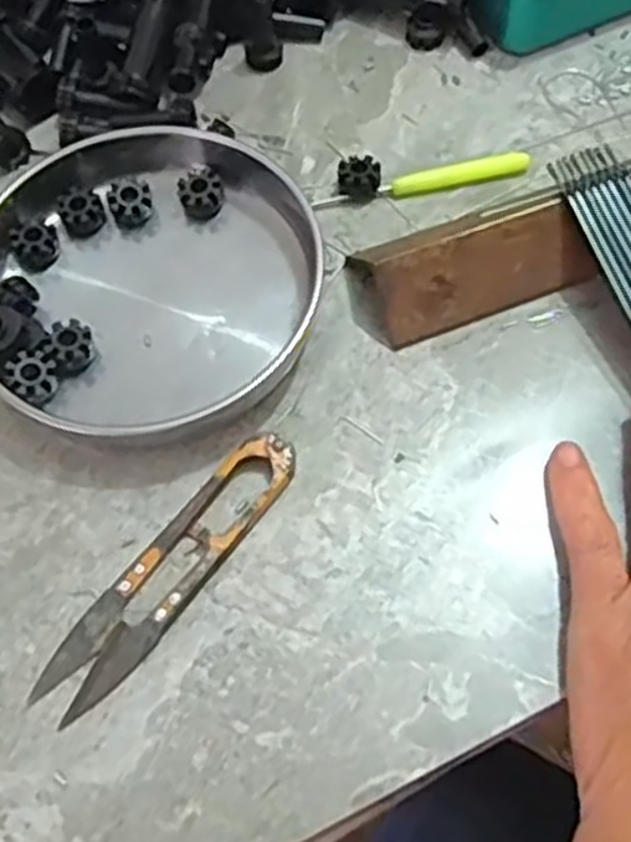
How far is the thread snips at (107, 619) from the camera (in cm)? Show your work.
Opposite edges: (277, 436), (30, 704)
Physical span: about 12.8 cm
Span in pixels = sqrt((277 - 30)^2 + (704 - 436)^2) = 364 px
Focal length: about 930 px
Distance = focal length * physical span / span in pixels = 930 * 12.8 / 364 = 32.7 cm
